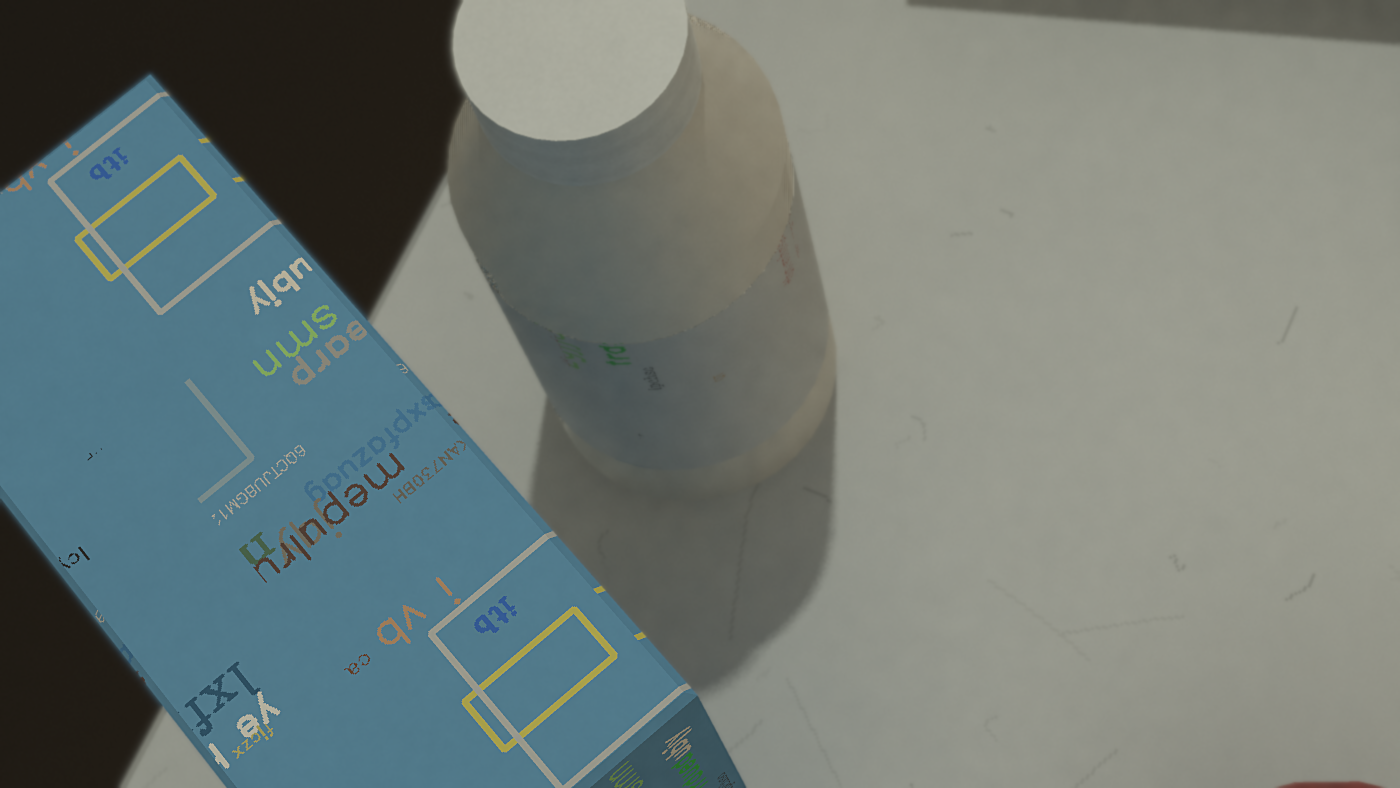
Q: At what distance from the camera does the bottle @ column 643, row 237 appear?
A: 35.7 centimeters.
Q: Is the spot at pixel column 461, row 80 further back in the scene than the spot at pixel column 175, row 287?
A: Yes.
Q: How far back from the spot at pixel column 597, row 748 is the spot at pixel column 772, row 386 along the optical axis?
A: 17.0 centimeters.
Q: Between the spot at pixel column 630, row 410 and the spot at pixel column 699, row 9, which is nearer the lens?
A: The spot at pixel column 630, row 410.
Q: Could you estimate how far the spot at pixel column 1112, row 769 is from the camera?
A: 41.2 centimeters.
